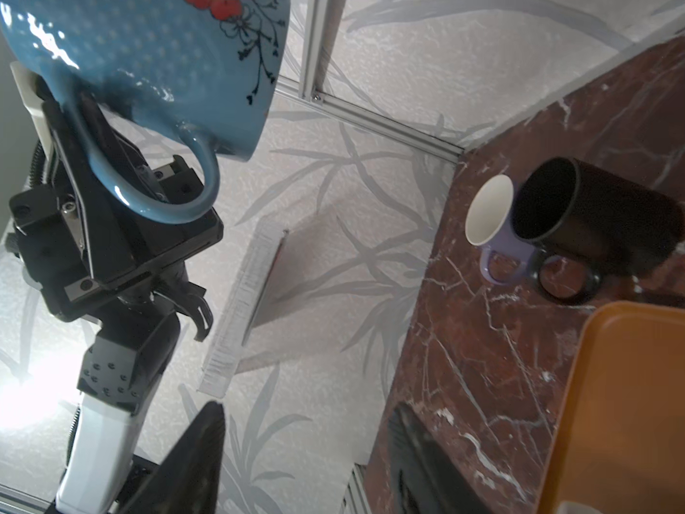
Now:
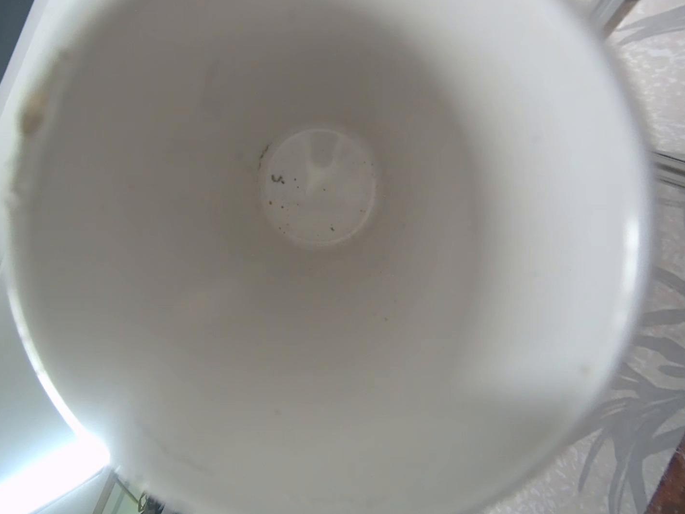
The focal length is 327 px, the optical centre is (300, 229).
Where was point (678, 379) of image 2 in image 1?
[414, 279]
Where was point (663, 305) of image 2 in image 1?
[404, 230]
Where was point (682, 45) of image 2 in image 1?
[379, 36]
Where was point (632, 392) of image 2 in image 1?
[389, 295]
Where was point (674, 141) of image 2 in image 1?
[399, 111]
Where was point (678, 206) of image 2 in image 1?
[409, 159]
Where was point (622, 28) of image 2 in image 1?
[344, 19]
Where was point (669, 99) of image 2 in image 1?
[386, 78]
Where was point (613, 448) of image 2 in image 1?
[381, 338]
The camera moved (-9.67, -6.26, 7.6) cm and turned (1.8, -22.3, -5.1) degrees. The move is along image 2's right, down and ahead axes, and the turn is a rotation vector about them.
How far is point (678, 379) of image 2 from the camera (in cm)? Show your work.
Match in image 1: (414, 279)
Lens distortion: small, but non-square pixels can throw off triangulation
Depth ≈ 55.1 cm
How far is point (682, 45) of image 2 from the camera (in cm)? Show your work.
Match in image 1: (379, 36)
Lens distortion: small, but non-square pixels can throw off triangulation
Depth ≈ 39.4 cm
